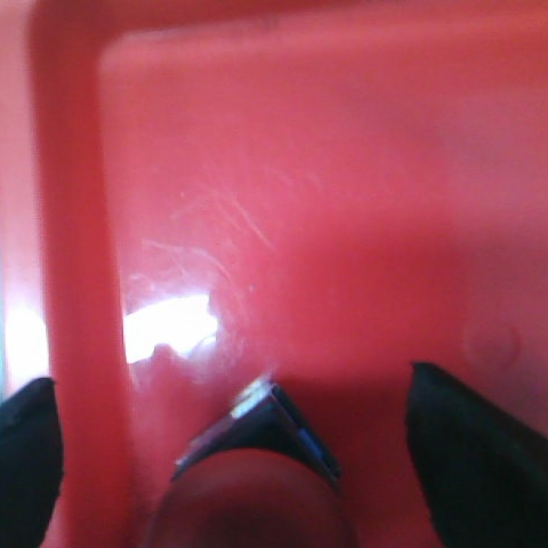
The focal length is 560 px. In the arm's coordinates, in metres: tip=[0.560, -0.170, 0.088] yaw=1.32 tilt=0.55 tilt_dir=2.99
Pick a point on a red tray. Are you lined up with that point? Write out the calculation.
Red tray: at (306, 193)
Spot straight below the gripper: (251, 401)
Offset right in the picture ≈ 0.019 m
Offset up in the picture ≈ 0.065 m
Picture right, in the arm's axes = (cos(yaw), sin(yaw)) = (cos(1.32), sin(1.32)) = (0.248, 0.969)
Picture up, in the arm's axes = (-sin(yaw), cos(yaw)) = (-0.969, 0.248)
Move = offset right × picture right + offset up × picture up = 0.019 × (0.248, 0.969) + 0.065 × (-0.969, 0.248) = (-0.058, 0.035) m
Target = tip + move = (0.560, -0.170) + (-0.058, 0.035) = (0.502, -0.135) m
Distance to move = √((-0.058)² + 0.035²) = 0.068 m
Lined up (within 0.02 m)? 0.068 ≥ 0.02, so no
